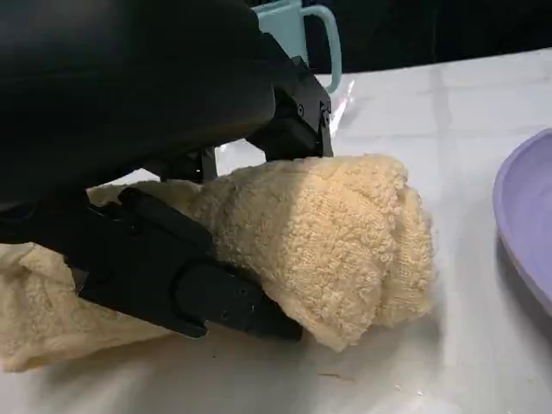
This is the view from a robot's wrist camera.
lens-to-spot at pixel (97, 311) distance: 0.11 metres
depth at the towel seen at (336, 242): 0.10 metres
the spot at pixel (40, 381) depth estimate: 0.15 metres
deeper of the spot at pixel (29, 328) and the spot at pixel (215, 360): the spot at pixel (215, 360)
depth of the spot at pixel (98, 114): 0.05 metres
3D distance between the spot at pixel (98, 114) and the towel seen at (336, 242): 0.07 metres
